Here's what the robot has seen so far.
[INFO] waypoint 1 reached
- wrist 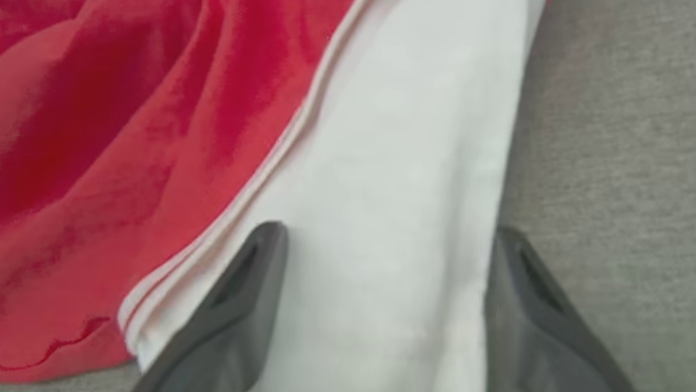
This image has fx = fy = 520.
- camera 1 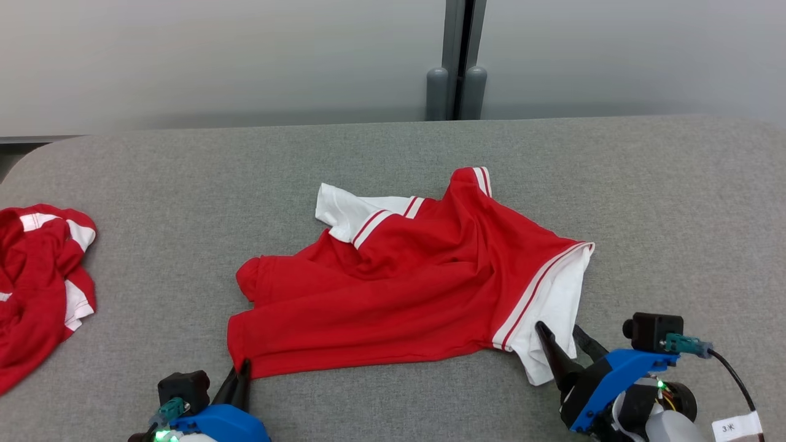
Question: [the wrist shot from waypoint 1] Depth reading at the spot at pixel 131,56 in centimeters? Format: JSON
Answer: {"value_cm": 14.9}

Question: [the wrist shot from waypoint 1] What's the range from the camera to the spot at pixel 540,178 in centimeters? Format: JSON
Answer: {"value_cm": 11.7}

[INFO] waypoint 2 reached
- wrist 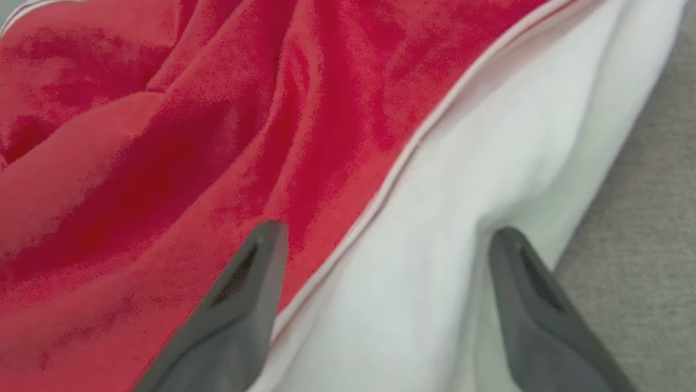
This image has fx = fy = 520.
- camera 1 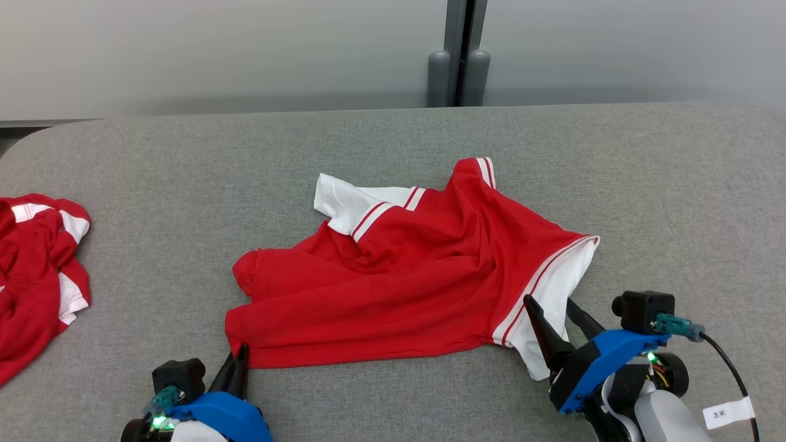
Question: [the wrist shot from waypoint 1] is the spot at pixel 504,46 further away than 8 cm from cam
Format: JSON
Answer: {"value": true}

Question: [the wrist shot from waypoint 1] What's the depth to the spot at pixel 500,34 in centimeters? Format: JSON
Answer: {"value_cm": 10.6}

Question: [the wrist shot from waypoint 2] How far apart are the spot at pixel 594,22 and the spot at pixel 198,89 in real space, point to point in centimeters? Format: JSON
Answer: {"value_cm": 9.9}

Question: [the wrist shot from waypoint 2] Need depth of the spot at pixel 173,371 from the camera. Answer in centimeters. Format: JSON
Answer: {"value_cm": 7.2}

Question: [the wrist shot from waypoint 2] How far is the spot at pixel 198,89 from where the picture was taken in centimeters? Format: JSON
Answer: {"value_cm": 14.2}

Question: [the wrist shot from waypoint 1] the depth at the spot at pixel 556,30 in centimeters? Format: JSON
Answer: {"value_cm": 13.4}

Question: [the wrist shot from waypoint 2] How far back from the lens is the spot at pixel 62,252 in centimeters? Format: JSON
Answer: {"value_cm": 17.1}

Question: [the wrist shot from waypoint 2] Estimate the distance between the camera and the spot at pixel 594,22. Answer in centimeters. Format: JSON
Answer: {"value_cm": 10.9}

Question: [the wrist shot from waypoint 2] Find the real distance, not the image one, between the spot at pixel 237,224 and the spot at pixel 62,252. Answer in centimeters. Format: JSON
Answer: {"value_cm": 7.0}

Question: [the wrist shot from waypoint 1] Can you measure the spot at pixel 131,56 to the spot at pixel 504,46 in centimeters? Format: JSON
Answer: {"value_cm": 10.2}

